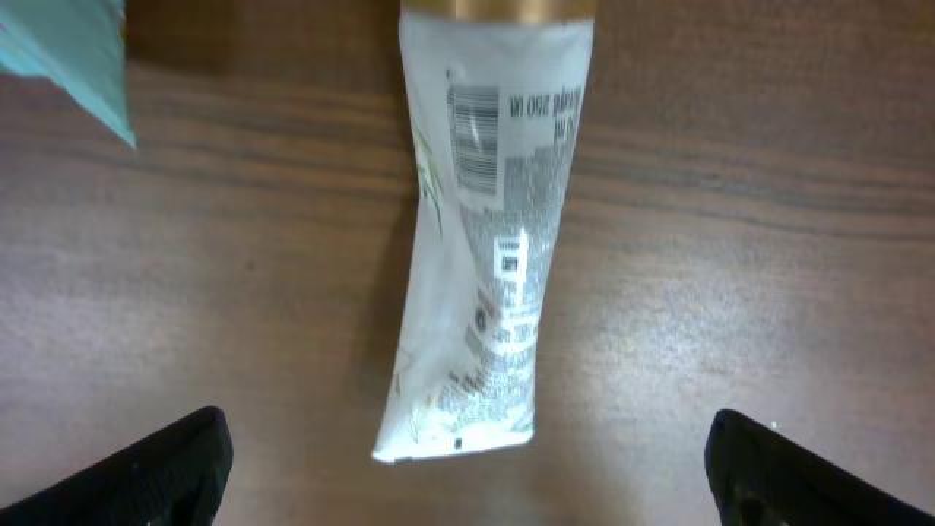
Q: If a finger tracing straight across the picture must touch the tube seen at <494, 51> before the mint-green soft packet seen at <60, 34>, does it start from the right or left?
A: right
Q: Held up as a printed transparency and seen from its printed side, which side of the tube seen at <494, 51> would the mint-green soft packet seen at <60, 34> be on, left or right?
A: left
